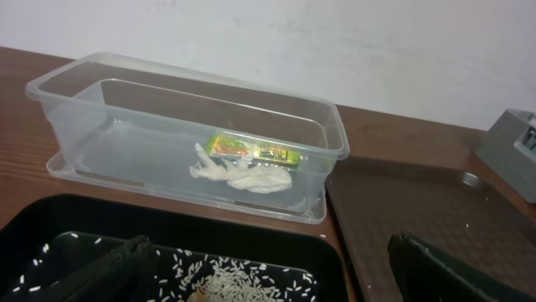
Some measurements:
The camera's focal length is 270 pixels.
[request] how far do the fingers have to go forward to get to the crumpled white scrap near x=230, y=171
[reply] Roughly 7.1 in
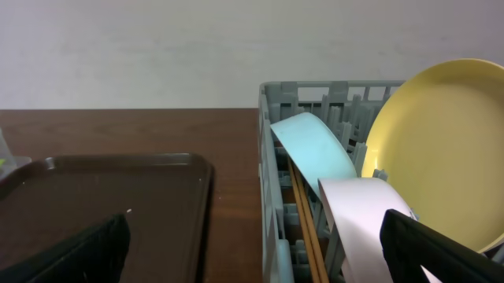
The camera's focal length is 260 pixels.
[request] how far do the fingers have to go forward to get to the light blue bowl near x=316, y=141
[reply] Roughly 6.2 in
